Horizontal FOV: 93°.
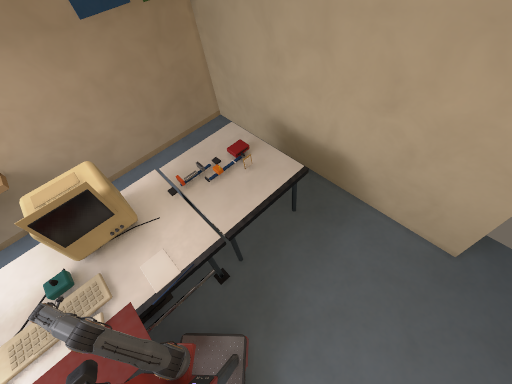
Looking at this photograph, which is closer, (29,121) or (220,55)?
(29,121)

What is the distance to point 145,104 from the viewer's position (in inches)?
123.49

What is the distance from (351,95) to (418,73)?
527mm

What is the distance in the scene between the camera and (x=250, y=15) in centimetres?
231.3

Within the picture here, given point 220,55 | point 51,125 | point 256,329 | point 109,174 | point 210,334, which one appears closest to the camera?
point 210,334

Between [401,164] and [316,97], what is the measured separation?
3.221 feet

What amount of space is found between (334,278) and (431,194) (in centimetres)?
111.2

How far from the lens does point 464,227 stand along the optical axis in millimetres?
2001

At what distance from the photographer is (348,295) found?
2166 millimetres

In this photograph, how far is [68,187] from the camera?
1.633m

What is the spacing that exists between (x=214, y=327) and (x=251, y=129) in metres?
2.620

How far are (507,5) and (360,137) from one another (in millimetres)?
1174

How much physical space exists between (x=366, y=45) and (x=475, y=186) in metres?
1.278

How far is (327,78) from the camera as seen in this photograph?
210.5 cm

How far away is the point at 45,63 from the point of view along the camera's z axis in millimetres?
2291

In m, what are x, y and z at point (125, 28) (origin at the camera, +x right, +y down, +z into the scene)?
(-1.388, -1.739, 2.567)

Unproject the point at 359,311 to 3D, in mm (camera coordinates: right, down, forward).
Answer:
(892, 1030, 2080)

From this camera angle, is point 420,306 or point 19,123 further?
point 19,123

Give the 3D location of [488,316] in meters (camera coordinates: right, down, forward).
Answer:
(1.883, 1.008, 1.954)

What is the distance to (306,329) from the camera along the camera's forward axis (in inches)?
80.46

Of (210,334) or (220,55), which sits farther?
(220,55)

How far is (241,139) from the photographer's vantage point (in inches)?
98.18

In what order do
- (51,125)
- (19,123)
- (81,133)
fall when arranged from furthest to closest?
1. (81,133)
2. (51,125)
3. (19,123)
